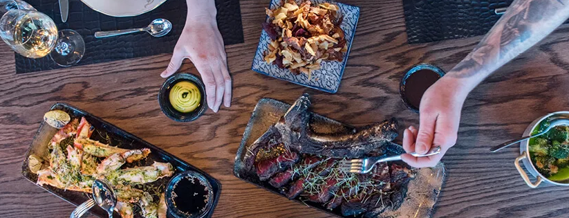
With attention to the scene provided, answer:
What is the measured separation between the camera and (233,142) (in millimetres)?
2308

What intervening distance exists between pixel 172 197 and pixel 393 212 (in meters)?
1.21

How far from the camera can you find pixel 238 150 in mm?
2266

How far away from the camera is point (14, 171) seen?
2342 mm

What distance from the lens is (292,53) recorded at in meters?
2.13

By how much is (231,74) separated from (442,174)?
49.9 inches

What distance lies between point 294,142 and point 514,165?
1219 mm

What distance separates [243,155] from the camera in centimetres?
226

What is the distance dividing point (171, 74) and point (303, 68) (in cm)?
73

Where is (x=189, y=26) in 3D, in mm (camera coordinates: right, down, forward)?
(-509, -441, 2206)

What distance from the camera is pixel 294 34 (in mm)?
2146

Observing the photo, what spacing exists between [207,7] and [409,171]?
4.53 feet

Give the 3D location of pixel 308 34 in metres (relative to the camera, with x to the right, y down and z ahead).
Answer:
(0.12, -0.39, 2.15)

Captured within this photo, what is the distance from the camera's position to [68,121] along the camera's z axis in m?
2.24

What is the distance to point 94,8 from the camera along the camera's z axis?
6.86 feet

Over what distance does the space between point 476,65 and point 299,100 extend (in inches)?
33.9

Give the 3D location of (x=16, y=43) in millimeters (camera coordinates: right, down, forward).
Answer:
(-1390, -337, 2104)

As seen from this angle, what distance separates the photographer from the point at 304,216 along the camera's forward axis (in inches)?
90.7
